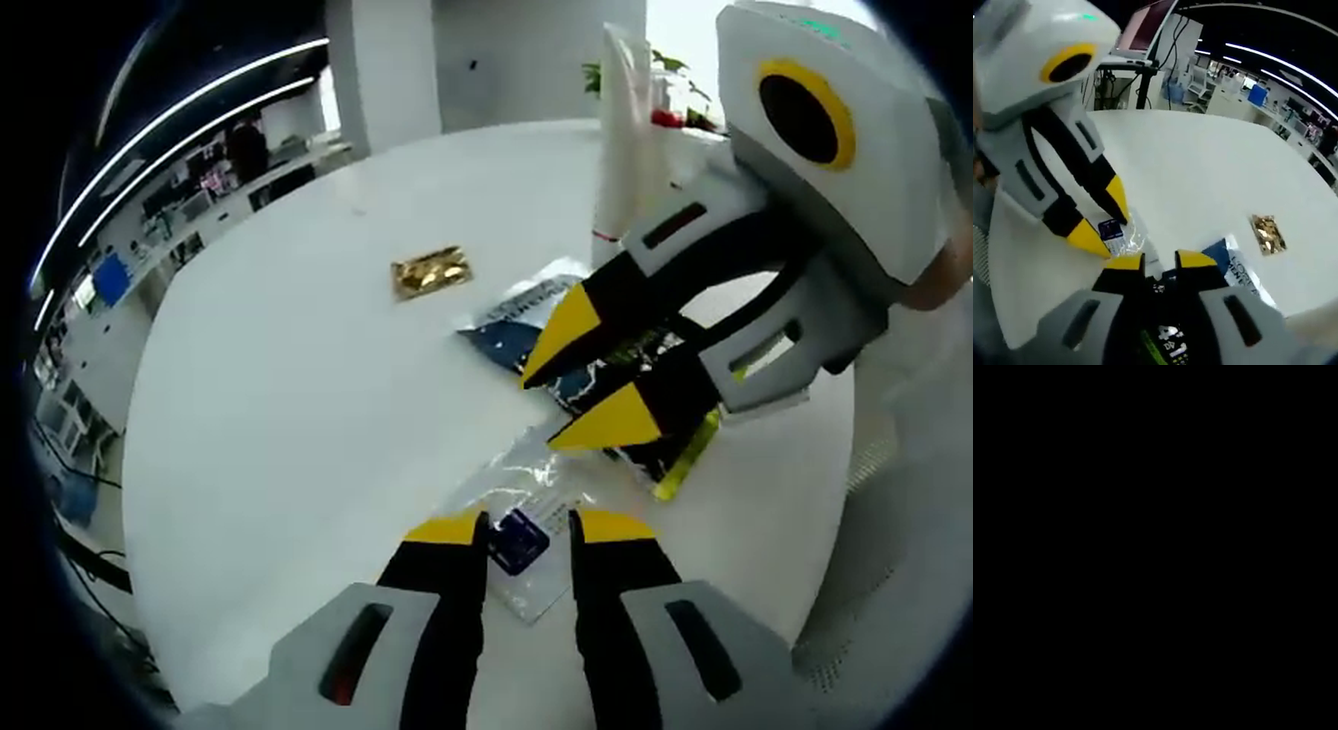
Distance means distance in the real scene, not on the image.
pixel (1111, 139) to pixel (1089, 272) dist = 21 cm
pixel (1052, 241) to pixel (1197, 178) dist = 21 cm
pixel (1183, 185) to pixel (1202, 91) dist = 311 cm
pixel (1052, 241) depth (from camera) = 12 cm
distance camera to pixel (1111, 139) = 26 cm
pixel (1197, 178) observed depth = 23 cm
